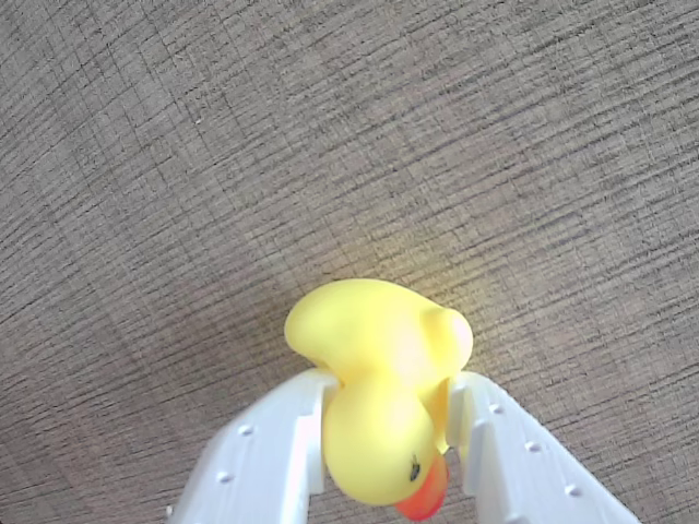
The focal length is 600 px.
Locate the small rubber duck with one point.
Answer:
(377, 382)

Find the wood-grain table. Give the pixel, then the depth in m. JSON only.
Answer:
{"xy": [164, 164], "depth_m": 0.107}

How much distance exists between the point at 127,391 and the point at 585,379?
0.353 ft

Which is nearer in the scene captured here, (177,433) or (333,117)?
(333,117)

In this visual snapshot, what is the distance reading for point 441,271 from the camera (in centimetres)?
10.8

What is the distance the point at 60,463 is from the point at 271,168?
129 mm

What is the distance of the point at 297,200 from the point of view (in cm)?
10.7

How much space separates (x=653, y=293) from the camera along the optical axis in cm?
10.3

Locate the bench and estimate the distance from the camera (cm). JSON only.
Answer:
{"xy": [218, 142], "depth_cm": 10.3}

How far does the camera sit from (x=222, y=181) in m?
0.107

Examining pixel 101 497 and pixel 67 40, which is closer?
pixel 67 40

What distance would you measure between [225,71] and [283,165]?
20mm

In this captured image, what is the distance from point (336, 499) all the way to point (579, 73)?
4.34 inches

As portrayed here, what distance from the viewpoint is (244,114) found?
0.330 ft

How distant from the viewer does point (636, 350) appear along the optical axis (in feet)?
0.354

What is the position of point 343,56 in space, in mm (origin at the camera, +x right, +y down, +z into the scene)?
(-8, -33, 94)

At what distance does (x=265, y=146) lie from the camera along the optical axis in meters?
0.103

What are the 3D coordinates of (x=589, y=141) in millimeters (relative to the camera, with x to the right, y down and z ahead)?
(33, -20, 95)

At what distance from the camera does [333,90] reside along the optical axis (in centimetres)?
9.7
